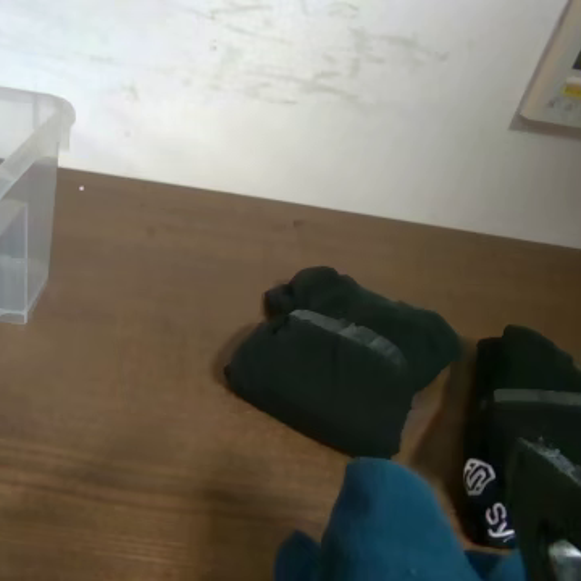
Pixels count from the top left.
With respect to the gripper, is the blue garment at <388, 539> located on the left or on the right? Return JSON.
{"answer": "right"}

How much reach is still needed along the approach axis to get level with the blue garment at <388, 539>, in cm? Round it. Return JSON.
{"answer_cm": 4}

